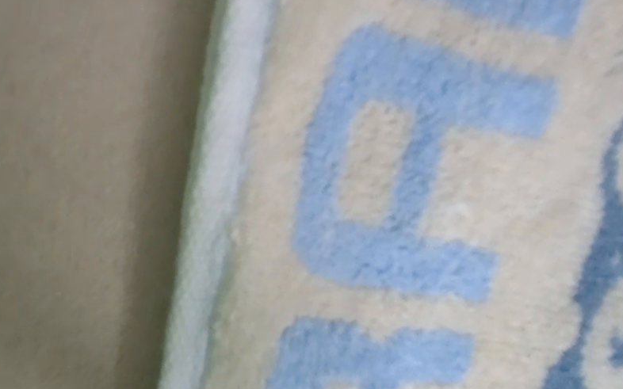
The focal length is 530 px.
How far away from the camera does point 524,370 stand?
0.115 meters

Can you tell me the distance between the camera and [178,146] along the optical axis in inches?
3.37

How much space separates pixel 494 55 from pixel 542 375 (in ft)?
0.191

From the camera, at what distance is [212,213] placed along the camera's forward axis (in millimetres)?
87

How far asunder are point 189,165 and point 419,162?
0.038m

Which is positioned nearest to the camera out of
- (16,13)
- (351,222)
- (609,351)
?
(16,13)

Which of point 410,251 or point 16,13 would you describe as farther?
point 410,251

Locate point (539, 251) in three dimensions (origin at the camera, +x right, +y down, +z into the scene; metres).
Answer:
(0.040, 0.011, 0.113)

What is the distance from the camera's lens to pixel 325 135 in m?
0.091

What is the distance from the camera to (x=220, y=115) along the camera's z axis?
3.36 inches

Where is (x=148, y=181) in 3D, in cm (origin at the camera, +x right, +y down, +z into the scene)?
(-2.7, -0.2, 8.5)

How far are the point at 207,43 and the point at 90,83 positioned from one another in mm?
19

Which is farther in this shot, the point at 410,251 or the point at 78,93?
the point at 410,251

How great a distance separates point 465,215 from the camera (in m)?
0.104

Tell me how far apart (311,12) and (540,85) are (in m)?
0.044

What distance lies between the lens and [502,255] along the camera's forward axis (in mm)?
109

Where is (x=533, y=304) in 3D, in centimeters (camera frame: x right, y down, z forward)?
(4.0, 2.0, 11.4)

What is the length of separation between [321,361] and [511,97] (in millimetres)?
53

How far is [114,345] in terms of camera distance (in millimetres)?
86

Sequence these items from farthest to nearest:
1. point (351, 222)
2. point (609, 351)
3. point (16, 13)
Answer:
point (609, 351), point (351, 222), point (16, 13)

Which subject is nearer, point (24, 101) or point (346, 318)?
point (24, 101)

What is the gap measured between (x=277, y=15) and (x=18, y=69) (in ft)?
0.131

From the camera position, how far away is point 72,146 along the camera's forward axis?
79 millimetres
